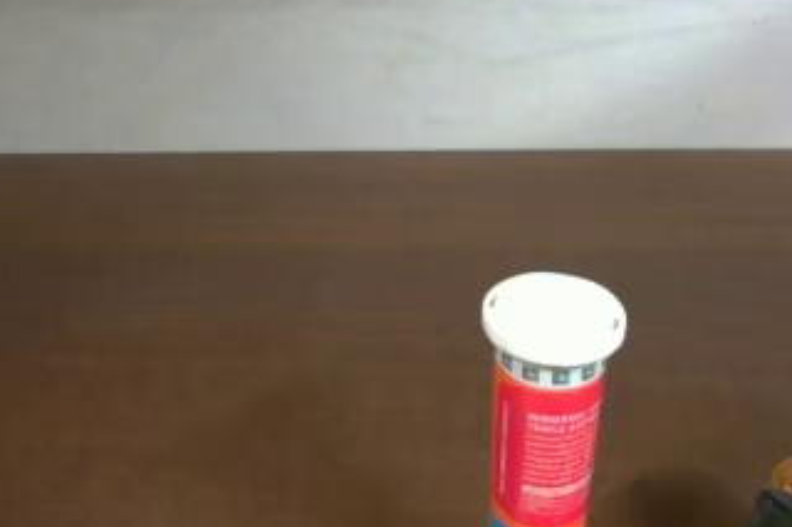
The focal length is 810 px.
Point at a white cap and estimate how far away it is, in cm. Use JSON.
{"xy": [550, 315], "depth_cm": 18.8}
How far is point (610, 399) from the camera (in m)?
0.369
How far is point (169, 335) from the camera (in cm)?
43.7
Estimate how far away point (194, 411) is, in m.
0.382
